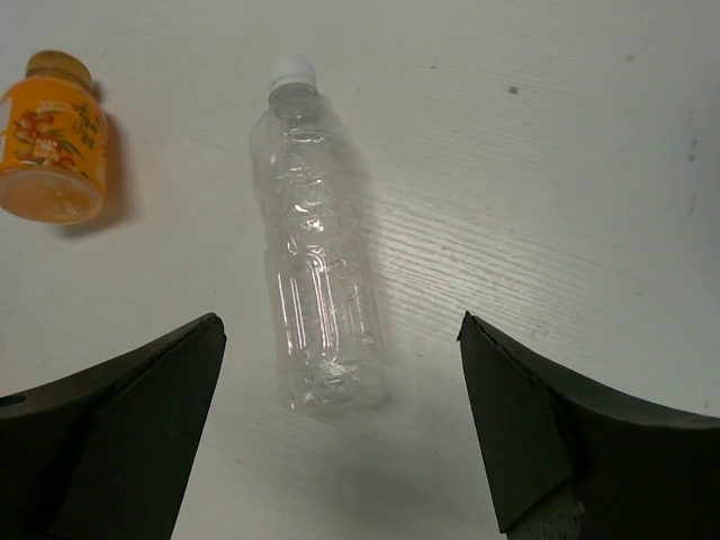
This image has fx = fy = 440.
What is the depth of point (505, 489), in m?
0.11
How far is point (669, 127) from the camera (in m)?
0.27
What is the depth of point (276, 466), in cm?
27.5
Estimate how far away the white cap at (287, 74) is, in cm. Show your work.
Actual size ≈ 2.8 cm
Edge pixels: (271, 76), (314, 71)
Apparent size = √((314 - 271)² + (76 - 71)²) = 43 px
Distance = focal length × actual size / apparent size = 440 × 2.8 / 43 = 28.7 cm
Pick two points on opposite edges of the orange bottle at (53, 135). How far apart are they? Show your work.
Actual size ≈ 12.3 cm
Edge pixels: (53, 51), (53, 222)
Apparent size = 222 - 51 = 171 px
